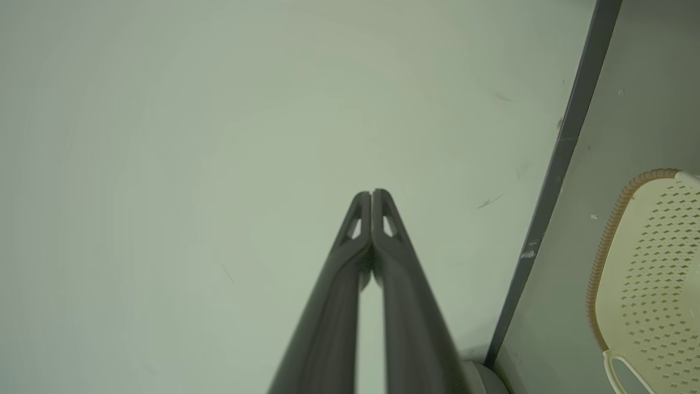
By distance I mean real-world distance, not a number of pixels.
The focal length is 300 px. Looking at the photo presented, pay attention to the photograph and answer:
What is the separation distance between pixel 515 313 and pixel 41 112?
4.016ft

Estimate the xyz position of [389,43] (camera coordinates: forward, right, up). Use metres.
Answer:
(0.457, 0.062, 0.235)

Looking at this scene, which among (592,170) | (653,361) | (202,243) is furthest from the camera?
(202,243)

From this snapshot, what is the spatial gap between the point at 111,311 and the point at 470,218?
91.5cm

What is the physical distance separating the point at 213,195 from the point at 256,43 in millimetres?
295

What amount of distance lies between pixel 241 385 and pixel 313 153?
949mm

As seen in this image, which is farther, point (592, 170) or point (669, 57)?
point (592, 170)

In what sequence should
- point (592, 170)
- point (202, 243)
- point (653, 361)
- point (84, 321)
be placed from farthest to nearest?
1. point (84, 321)
2. point (202, 243)
3. point (592, 170)
4. point (653, 361)

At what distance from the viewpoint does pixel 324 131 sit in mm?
539

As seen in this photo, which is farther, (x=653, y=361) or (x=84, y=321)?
(x=84, y=321)

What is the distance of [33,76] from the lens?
428 mm

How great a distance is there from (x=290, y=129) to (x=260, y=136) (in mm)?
54

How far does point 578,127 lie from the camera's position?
0.57m

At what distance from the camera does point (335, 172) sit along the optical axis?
594 millimetres

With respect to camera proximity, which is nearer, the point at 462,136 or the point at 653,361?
the point at 653,361

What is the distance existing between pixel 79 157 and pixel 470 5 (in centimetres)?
68.1

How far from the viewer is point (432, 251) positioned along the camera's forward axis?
0.76m

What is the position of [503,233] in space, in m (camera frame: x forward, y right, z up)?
(0.745, 0.383, -0.090)

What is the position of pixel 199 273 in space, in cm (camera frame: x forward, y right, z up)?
(71.1, -34.7, -17.7)

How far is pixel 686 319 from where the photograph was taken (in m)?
0.40

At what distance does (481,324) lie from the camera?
1.00m

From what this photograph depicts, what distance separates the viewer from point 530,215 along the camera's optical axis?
0.71 meters

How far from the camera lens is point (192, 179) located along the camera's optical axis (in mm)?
567
